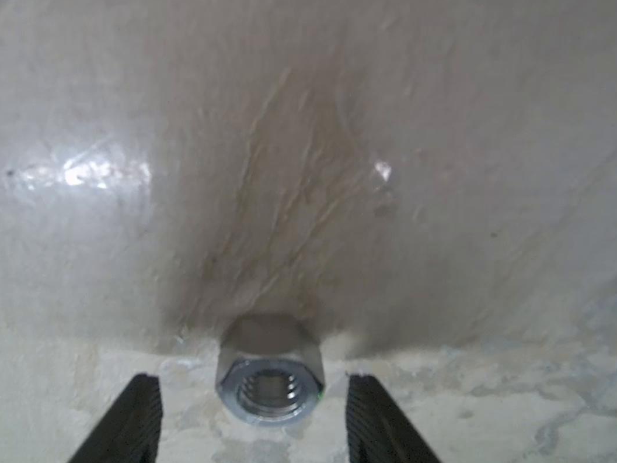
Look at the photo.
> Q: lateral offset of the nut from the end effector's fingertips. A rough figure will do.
3 mm right.
